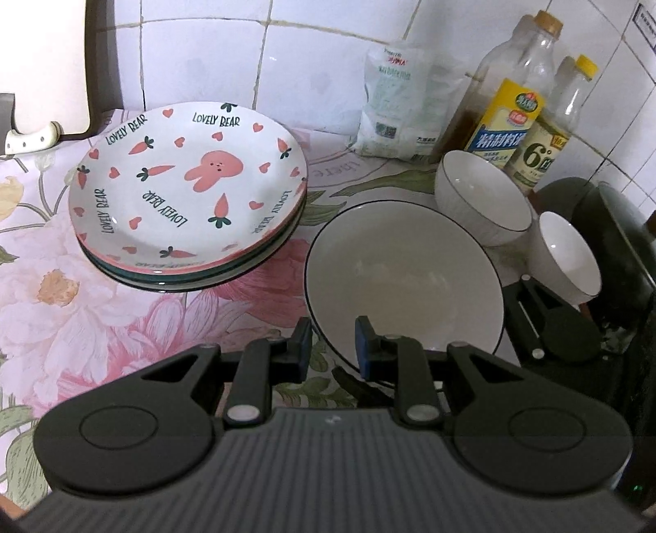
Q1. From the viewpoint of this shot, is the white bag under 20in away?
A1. yes

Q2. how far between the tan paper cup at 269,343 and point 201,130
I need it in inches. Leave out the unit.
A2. not in the image

